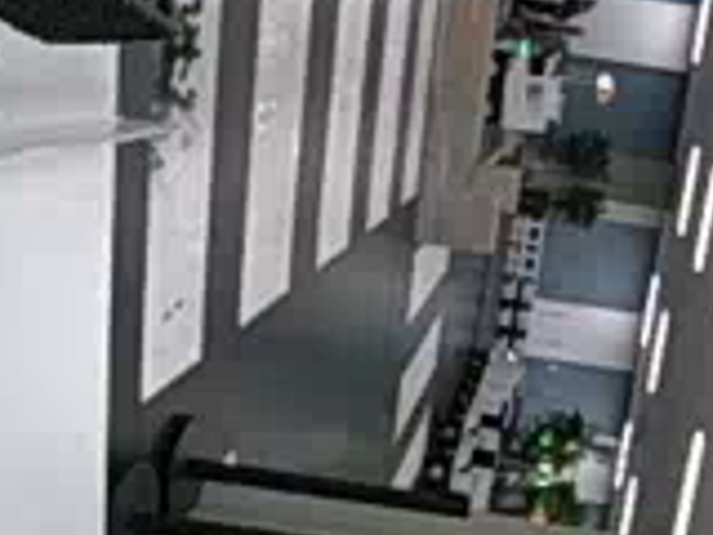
Prompt: Pixel (216, 229) is less than 1.4 m from camera, true? True or false?
Response: False

Prompt: How far does pixel (706, 510) lie from the point of view of this shot? Use a full sentence.
Response: By my estimate, pixel (706, 510) is 7.79 m from the camera.

Prompt: distance camera pixel (51, 528)
Use a full sentence.
Response: The distance from the camera to pixel (51, 528) is 0.67 m.

Prompt: Give me the range from the camera to pixel (710, 158). Use a full sentence.
Response: The camera sees pixel (710, 158) at a depth of 10.93 m.

Prompt: Estimate the distance that separates pixel (626, 260) and pixel (314, 456). Use a full sentence.
Response: The real-world distance between pixel (626, 260) and pixel (314, 456) is approximately 10.60 m.

Prompt: Which is more close to camera, pixel (55, 251) or pixel (626, 260)? Use a full sentence.
Response: Of pixel (55, 251) and pixel (626, 260), the camera is closer to pixel (55, 251).

